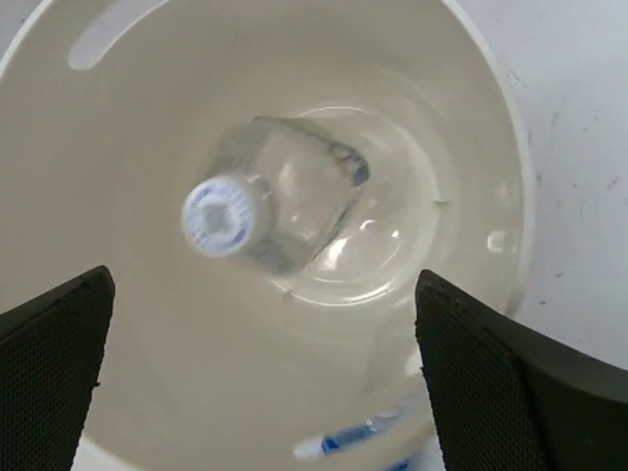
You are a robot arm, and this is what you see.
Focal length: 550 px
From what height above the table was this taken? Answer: 41.0 cm
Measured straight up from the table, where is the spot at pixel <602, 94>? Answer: 0.0 cm
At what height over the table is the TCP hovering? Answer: 26.7 cm
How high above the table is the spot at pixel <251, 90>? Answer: 11.8 cm
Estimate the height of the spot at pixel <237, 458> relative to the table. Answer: 22.1 cm
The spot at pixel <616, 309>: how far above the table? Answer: 0.0 cm
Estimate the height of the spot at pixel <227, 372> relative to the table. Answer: 16.8 cm
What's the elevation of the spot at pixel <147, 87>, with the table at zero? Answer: 17.5 cm
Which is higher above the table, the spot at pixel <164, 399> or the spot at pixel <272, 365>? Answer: the spot at pixel <164, 399>
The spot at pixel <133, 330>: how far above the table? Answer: 19.0 cm
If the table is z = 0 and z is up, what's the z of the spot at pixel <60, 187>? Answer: 20.9 cm
